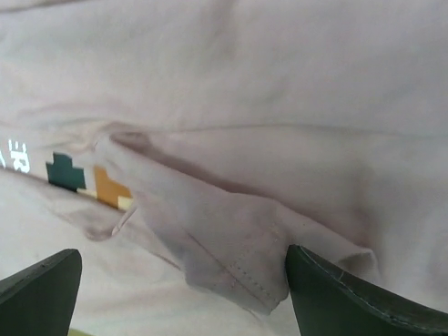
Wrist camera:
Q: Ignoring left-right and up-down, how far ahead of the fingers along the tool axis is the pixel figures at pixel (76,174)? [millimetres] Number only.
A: 67
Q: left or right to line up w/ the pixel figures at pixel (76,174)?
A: left
